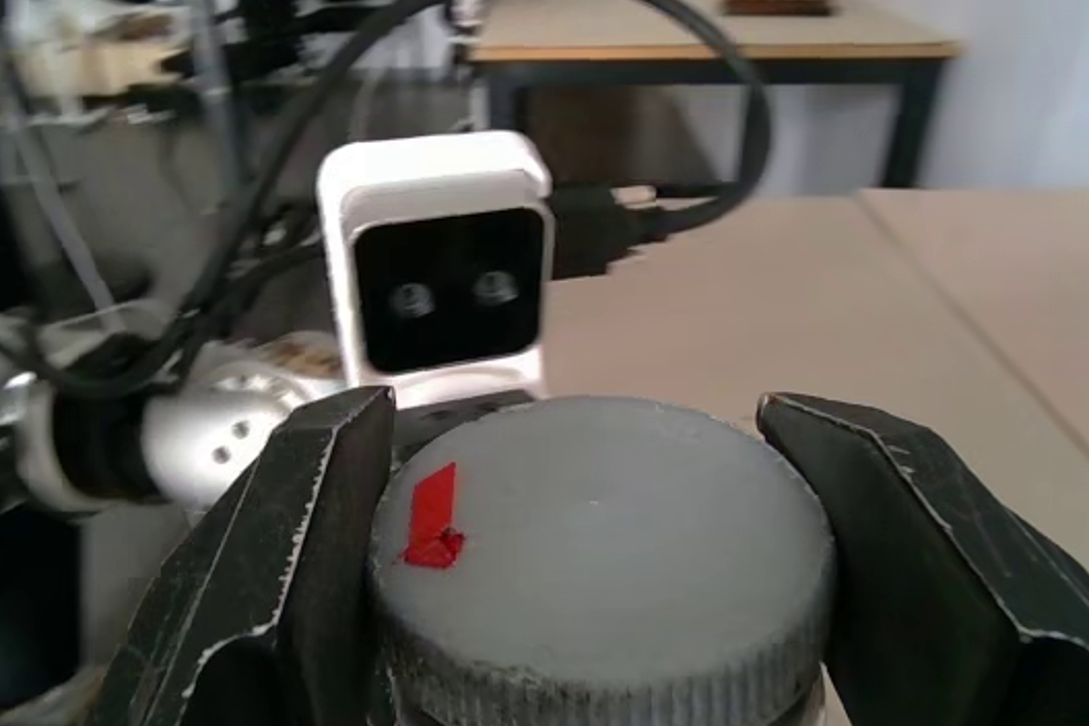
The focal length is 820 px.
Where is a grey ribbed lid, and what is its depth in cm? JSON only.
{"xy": [632, 603], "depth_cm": 7.3}
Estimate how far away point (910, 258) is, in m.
0.59
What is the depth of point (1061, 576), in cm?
6.2
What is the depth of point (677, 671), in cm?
6.6
